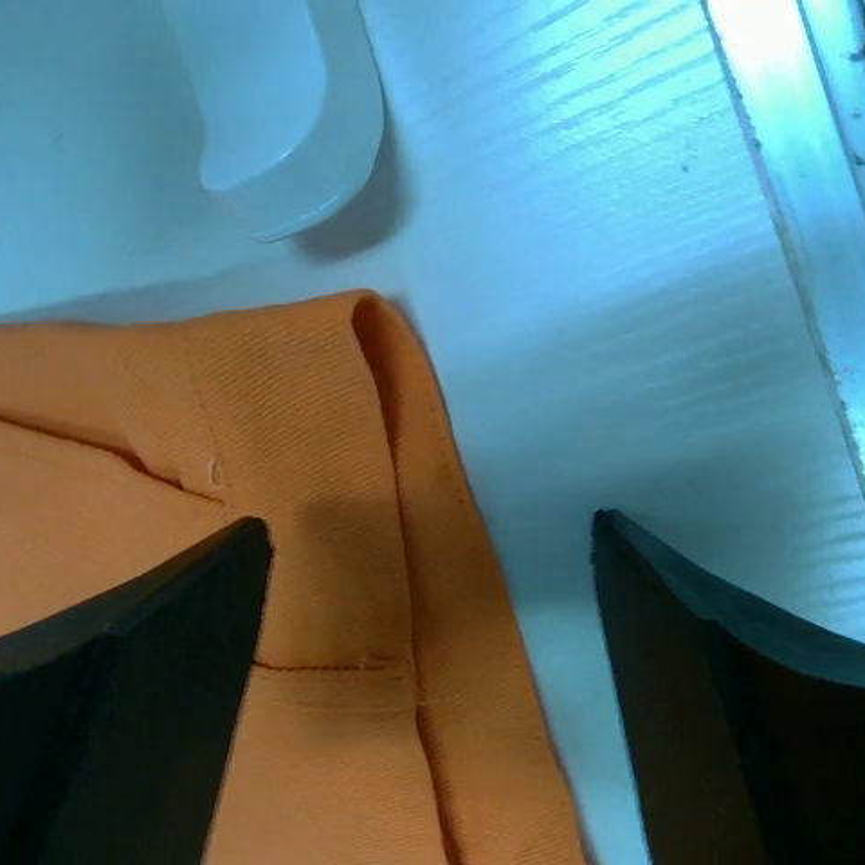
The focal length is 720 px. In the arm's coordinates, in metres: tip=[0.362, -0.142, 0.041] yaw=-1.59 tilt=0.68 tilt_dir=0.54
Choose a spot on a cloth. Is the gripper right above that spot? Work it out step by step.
Cloth: pixel (53, 458)
Going straight down, the gripper lands at: (458, 504)
Offset right in the image ≈ -0.120 m
Offset up in the image ≈ -0.001 m
Image right, in the arm's axes = (cos(yaw), sin(yaw)) = (cos(-1.59), sin(-1.59)) = (-0.019, -1.000)
Image up, in the arm's axes = (-sin(yaw), cos(yaw)) = (1.000, -0.019)
Move = offset right * image right + offset up * image up = -0.120 * (-0.019, -1.000) + (-0.001) * (1.000, -0.019) = (0.001, 0.120) m
Target = tip + move = (0.362, -0.142) + (0.001, 0.120) = (0.363, -0.022) m
Distance to move = sqrt(0.001^2 + 0.120^2) = 0.120 m
Lined up (within 0.02 m)? 0.120 >= 0.02, so no
